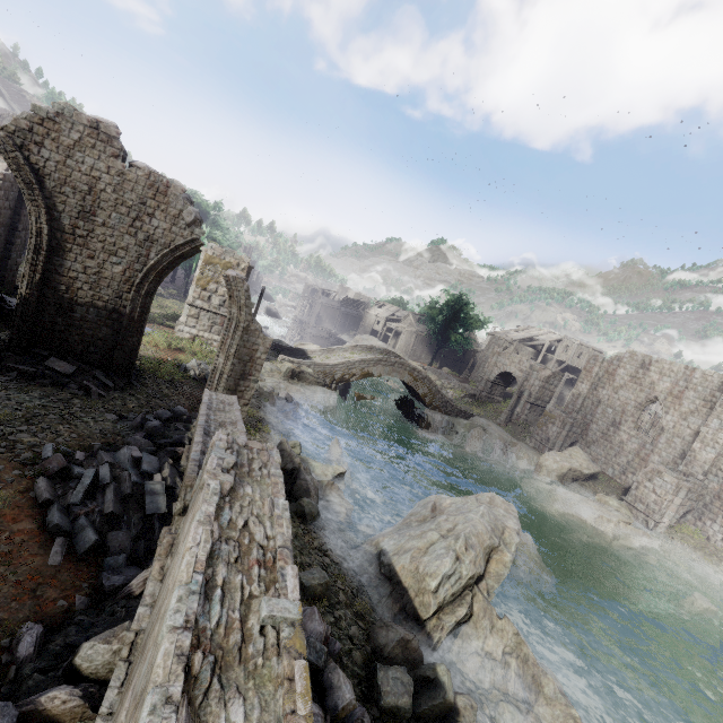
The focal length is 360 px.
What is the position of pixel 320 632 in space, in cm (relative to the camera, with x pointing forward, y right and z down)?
(601, -69, 450)

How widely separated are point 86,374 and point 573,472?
29.2 metres

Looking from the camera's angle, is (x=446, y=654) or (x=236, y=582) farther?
(x=446, y=654)

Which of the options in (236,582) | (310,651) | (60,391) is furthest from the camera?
(60,391)

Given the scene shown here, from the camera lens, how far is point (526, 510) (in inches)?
841

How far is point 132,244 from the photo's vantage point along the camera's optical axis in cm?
1150

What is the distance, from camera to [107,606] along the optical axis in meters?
5.07

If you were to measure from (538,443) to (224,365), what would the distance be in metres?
28.1

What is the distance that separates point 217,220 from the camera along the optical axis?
49.0 m

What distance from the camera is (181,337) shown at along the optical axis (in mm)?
22359

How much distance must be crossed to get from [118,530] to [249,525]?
4857mm

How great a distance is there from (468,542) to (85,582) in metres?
8.38

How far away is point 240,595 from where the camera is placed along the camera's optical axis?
2566 millimetres

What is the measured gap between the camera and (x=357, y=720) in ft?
17.6

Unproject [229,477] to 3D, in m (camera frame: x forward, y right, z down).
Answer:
(3.77, -1.37, 1.21)

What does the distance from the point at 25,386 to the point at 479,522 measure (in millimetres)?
13487

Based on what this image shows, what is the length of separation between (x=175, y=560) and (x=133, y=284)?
11.1m

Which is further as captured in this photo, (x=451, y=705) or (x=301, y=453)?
(x=301, y=453)

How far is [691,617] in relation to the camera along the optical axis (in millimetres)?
15883

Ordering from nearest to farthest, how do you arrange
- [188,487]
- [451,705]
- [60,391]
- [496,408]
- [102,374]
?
[188,487] → [451,705] → [60,391] → [102,374] → [496,408]

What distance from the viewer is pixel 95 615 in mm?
4871

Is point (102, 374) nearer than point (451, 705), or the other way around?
point (451, 705)

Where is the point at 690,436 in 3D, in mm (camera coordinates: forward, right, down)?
(24141, 21991, 5017)
